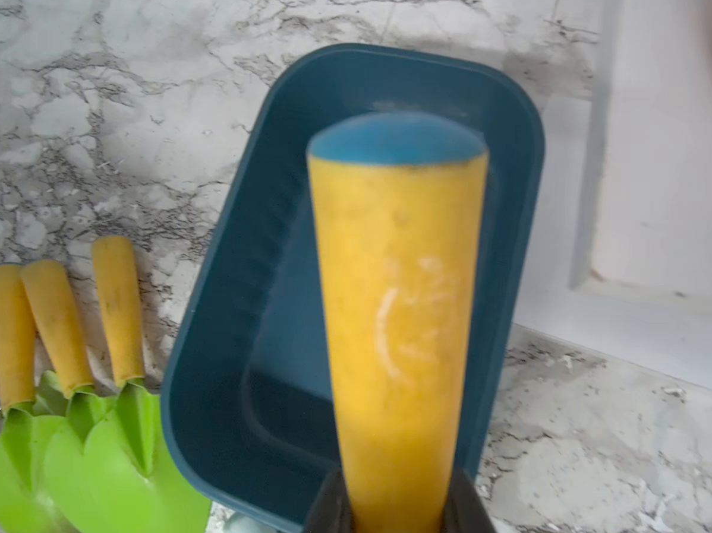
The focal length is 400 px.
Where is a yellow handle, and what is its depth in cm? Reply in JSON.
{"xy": [112, 251], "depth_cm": 27.8}
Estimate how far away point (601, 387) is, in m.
0.240
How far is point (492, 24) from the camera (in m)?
0.305
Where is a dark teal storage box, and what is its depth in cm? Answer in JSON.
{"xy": [246, 389], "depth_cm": 26.2}
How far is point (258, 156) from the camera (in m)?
0.236
